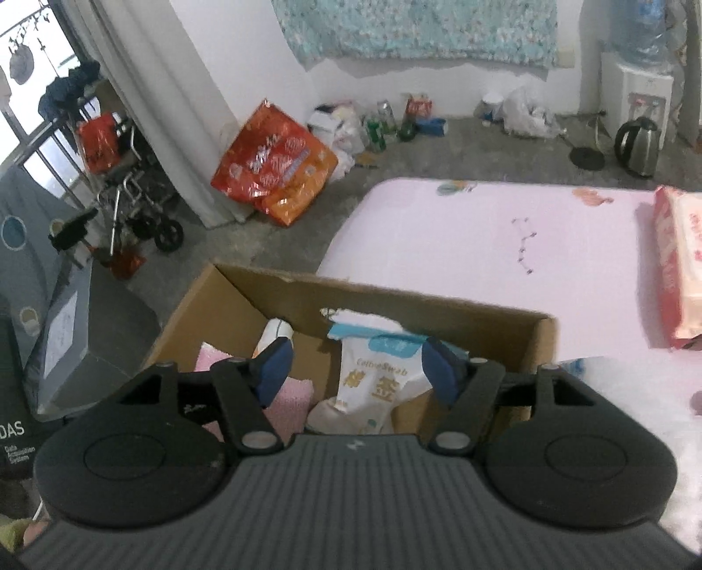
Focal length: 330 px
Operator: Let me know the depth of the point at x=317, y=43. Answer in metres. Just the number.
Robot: 1.361
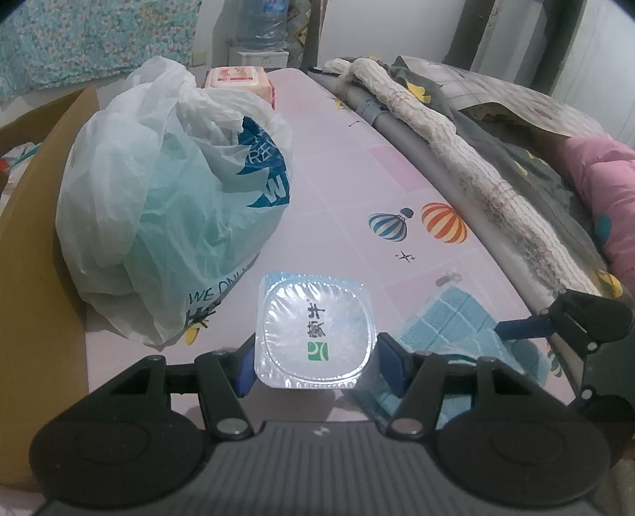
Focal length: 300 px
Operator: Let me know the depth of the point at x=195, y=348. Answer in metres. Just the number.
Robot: 0.199
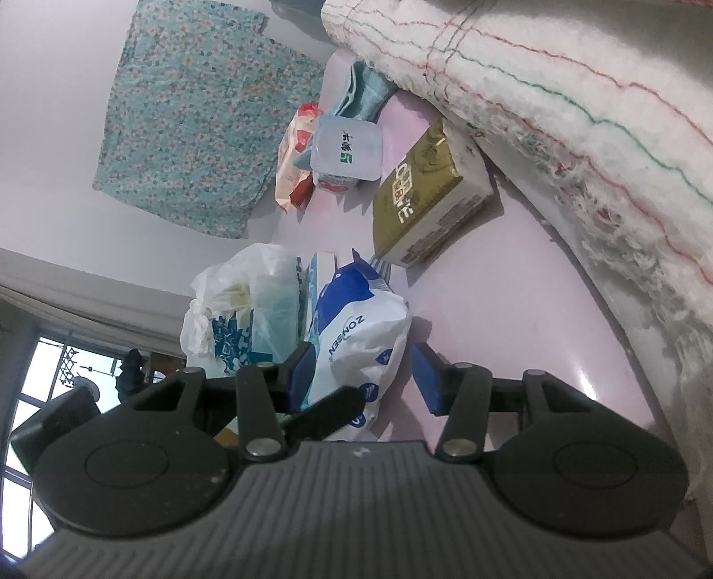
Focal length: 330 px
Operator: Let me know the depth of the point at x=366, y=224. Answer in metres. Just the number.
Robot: 0.301
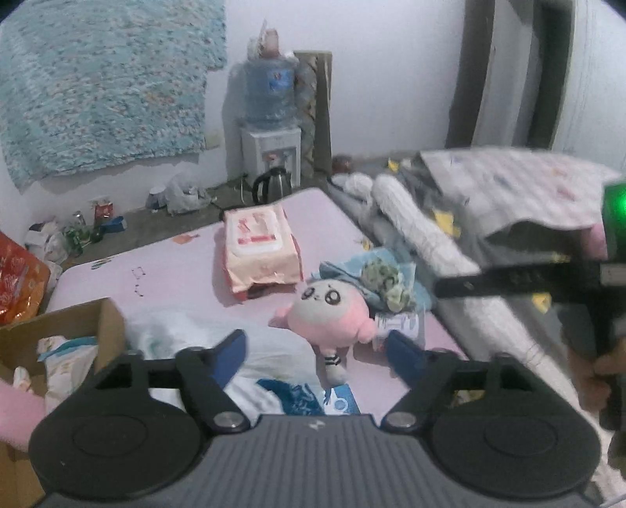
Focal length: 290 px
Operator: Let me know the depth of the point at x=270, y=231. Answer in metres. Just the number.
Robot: 0.463
